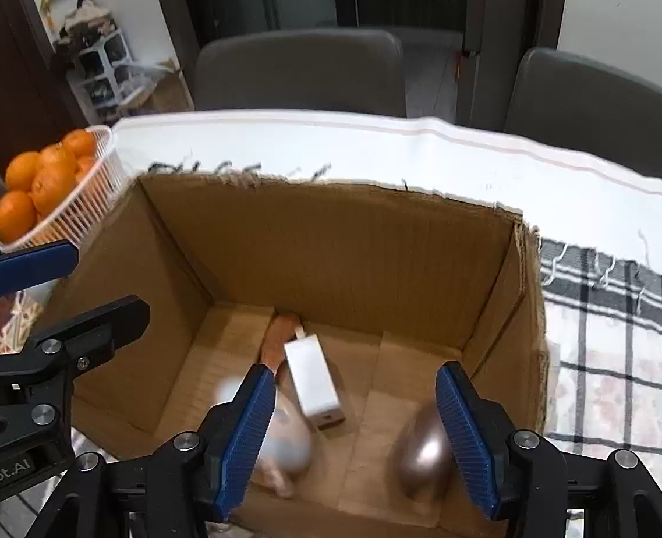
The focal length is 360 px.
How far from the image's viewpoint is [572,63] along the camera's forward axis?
366mm

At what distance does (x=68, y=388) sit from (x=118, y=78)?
1.85 m

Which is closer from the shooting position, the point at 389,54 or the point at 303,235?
the point at 303,235

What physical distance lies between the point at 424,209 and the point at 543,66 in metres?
0.43

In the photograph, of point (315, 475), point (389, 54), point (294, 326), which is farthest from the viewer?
point (389, 54)

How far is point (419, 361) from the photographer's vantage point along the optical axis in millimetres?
249

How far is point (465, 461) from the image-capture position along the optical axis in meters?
0.08

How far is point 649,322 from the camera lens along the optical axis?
0.24 meters

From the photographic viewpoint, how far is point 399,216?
0.548ft

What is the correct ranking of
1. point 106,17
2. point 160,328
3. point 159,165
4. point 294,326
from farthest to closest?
point 106,17, point 159,165, point 294,326, point 160,328

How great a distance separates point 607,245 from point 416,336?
0.801ft

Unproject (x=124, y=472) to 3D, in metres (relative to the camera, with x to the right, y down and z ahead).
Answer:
(-0.050, 0.048, 0.065)

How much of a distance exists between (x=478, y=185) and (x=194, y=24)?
5.280ft

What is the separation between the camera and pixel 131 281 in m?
0.21

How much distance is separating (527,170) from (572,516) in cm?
36.9

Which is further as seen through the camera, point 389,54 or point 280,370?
point 389,54

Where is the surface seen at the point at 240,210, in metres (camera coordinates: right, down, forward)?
(-0.052, -0.034, 0.200)

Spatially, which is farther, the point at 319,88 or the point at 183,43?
the point at 183,43

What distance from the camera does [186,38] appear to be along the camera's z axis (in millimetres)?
1306

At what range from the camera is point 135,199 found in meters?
0.20

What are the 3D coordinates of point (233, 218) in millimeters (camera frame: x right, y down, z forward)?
(-58, -30, 207)

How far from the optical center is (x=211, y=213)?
0.21m

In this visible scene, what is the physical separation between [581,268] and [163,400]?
39.3cm
